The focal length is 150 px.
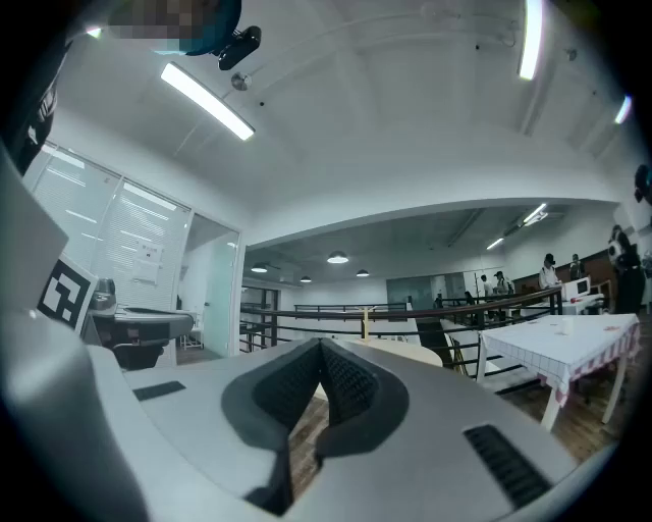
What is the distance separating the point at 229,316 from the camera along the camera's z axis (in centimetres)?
220.0

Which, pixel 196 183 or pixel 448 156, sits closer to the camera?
pixel 448 156

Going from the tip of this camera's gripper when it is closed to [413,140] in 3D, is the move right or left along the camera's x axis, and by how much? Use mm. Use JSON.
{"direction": "right", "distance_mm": 1391}

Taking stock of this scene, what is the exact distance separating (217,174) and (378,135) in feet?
9.59

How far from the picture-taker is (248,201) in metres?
2.77

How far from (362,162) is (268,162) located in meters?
1.70

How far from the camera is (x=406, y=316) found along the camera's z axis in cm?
143.8

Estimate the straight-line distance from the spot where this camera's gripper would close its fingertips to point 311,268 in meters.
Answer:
7.33

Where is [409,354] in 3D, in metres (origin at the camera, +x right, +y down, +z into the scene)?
(0.580, 0.615, 0.867)

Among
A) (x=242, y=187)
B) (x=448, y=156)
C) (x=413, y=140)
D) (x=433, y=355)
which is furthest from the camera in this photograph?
(x=242, y=187)

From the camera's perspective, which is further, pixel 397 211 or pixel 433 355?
pixel 397 211

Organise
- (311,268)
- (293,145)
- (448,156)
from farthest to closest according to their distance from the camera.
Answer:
1. (311,268)
2. (293,145)
3. (448,156)

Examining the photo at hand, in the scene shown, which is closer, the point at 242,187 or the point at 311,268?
the point at 242,187

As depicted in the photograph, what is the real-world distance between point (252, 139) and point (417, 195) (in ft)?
8.77

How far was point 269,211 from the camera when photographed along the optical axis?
2681 mm

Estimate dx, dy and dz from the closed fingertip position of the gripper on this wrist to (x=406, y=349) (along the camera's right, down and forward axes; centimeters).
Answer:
(63.6, 59.2, 87.1)

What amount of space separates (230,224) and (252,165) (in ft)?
3.99

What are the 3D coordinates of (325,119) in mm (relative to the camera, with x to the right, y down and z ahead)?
(42, -2249, 1898)

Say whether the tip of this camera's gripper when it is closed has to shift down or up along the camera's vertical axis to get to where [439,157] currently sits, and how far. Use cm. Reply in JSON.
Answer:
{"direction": "up", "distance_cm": 150.6}

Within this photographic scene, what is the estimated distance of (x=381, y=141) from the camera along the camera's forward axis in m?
2.02

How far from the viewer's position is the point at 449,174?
4.828 ft

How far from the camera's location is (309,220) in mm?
2206

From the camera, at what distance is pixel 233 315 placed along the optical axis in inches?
88.30

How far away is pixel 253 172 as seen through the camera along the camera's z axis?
2.63 metres

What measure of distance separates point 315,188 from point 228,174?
174.5 cm

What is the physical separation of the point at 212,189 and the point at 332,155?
2.19 metres

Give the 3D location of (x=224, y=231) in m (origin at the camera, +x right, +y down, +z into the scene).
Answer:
(-1.766, -0.559, 2.467)
